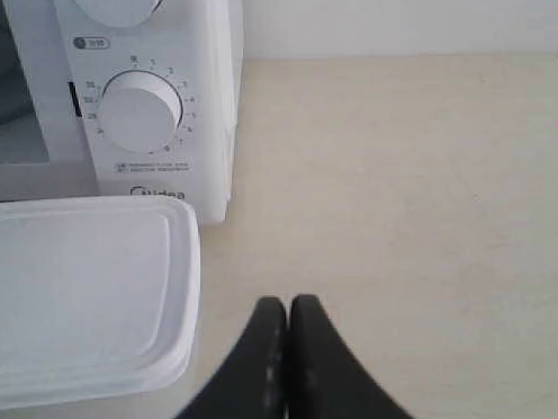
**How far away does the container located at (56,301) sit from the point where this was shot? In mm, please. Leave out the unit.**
273

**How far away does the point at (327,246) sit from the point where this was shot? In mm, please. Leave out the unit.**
392

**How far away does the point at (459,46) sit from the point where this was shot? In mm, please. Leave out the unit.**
653

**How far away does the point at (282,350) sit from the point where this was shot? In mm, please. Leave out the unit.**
95

